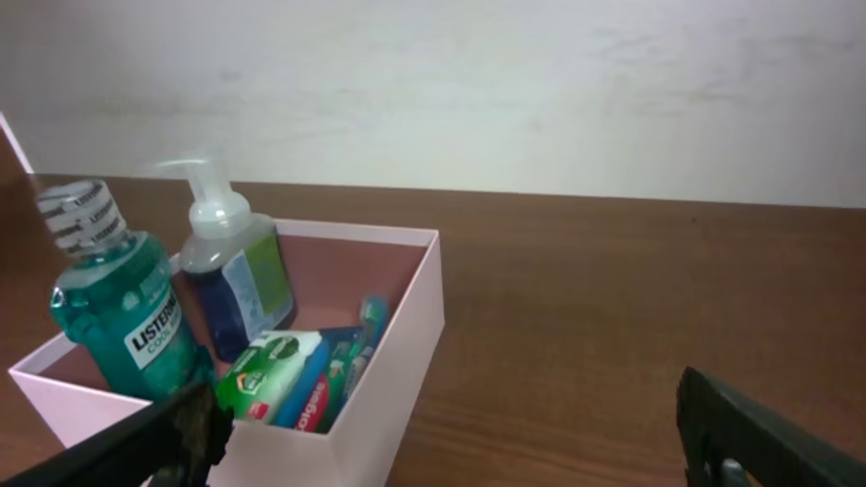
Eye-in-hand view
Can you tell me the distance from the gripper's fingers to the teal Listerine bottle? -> 223mm
